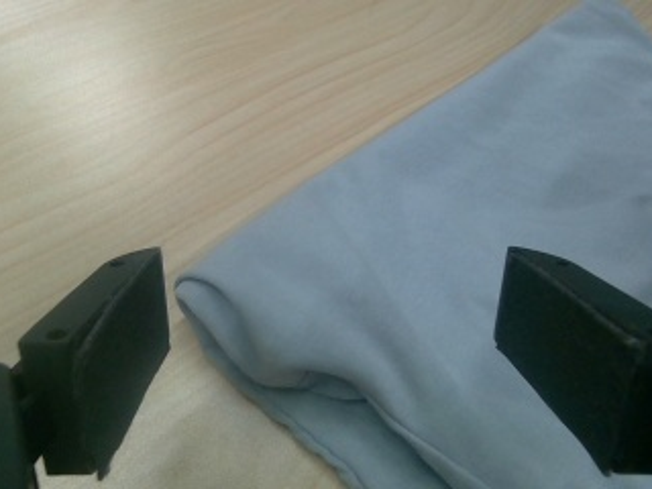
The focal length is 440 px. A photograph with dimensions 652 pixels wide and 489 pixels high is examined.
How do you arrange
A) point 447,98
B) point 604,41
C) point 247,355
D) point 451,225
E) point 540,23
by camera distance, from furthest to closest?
point 540,23
point 604,41
point 447,98
point 451,225
point 247,355

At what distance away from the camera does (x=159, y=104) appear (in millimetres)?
215

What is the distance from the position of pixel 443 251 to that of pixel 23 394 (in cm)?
16.1

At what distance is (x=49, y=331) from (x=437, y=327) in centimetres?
12.5

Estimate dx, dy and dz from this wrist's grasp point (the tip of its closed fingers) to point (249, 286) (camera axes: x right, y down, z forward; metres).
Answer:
(-0.025, 0.007, 0.025)

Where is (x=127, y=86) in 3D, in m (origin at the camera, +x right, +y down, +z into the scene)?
(-0.103, -0.082, 0.219)

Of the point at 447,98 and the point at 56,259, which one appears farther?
the point at 447,98

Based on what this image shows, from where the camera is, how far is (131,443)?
0.128 meters

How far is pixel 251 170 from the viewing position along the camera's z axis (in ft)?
0.664

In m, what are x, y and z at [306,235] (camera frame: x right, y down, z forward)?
(-0.007, -0.003, 0.158)

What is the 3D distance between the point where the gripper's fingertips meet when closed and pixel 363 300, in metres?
0.044

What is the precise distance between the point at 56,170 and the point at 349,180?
0.417ft

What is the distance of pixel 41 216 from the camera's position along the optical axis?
0.543 feet

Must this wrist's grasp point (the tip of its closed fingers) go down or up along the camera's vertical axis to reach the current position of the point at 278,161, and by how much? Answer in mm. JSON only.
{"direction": "up", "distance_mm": 46}

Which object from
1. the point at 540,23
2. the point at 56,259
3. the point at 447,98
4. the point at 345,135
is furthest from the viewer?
the point at 540,23

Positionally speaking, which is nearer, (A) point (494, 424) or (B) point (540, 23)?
(A) point (494, 424)

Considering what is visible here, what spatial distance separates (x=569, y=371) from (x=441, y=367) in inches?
3.01

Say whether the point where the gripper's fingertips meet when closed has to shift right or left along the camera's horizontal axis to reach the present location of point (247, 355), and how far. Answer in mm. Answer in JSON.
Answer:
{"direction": "left", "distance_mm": 25}

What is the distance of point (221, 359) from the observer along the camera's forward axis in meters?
0.146

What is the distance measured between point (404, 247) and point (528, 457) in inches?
3.35

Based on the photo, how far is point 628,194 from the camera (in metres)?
0.237

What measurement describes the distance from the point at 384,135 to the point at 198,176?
9.4cm

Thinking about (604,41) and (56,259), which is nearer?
(56,259)

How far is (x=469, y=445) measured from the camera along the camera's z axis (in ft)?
0.444

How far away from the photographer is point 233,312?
0.133 meters

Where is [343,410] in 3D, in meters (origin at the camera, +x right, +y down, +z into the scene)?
(0.005, 0.055, 0.147)

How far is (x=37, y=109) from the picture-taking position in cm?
19.8
